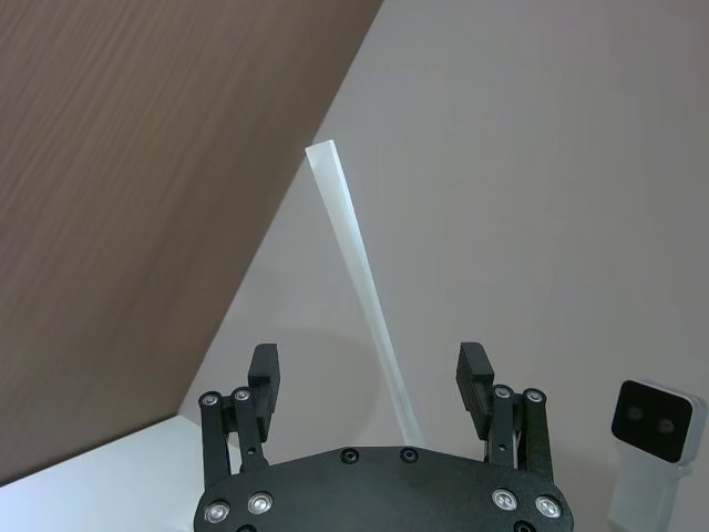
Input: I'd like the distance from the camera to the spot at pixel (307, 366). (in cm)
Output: 73.8 cm
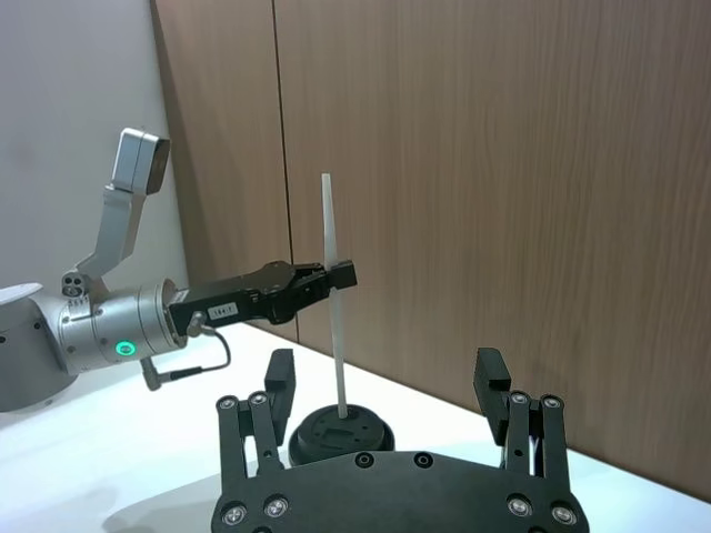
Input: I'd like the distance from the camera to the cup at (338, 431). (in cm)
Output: 36.4 cm
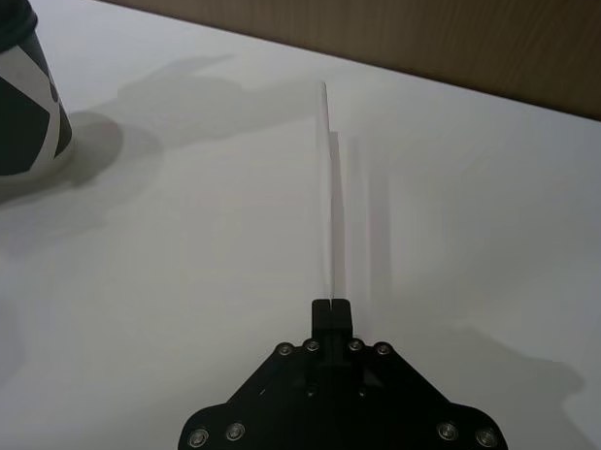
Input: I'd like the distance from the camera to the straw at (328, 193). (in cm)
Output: 25.3 cm
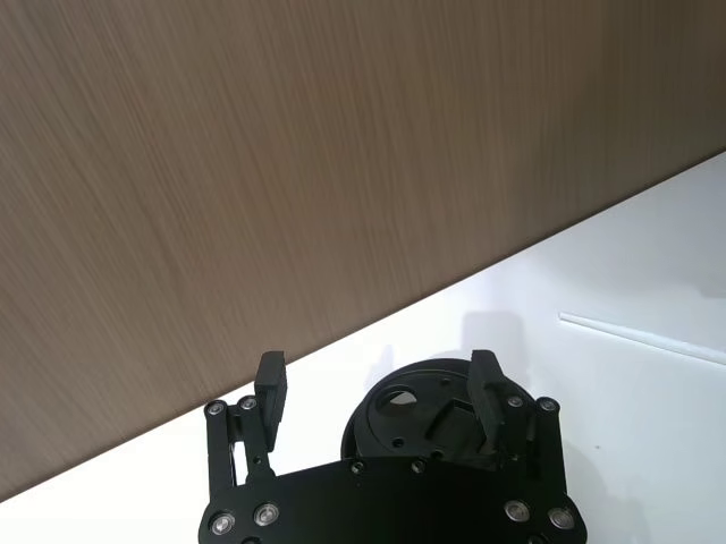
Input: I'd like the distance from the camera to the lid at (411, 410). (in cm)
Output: 19.4 cm
